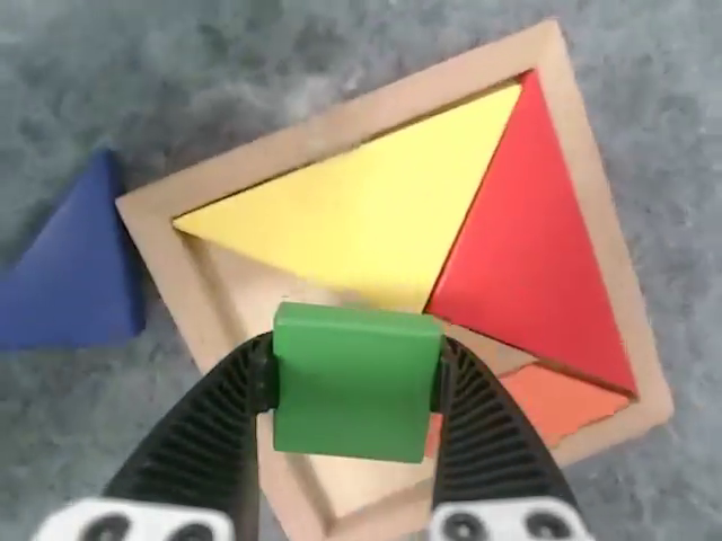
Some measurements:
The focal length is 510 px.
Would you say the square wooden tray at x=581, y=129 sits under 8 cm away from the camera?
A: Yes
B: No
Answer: B
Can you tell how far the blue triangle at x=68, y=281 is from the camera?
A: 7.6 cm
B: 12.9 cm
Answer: B
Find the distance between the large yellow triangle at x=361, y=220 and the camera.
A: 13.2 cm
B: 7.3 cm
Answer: A
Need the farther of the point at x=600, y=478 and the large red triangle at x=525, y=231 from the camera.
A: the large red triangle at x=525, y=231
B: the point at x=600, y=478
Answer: B
